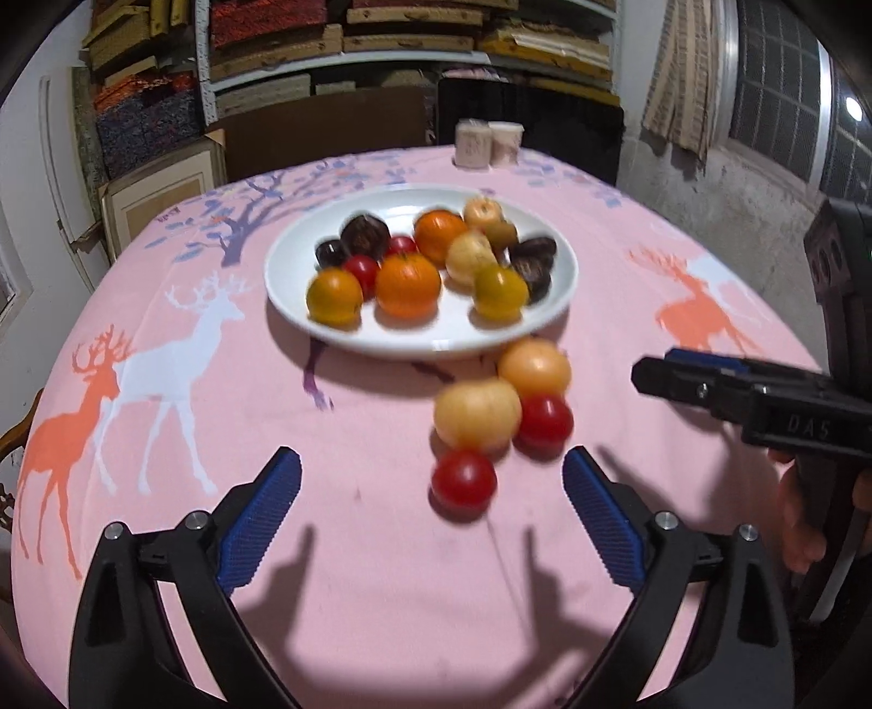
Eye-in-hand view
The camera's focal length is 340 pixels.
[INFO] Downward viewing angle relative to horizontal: 47 degrees
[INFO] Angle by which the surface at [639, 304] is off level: 0 degrees
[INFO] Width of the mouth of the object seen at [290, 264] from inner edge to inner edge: 25 centimetres
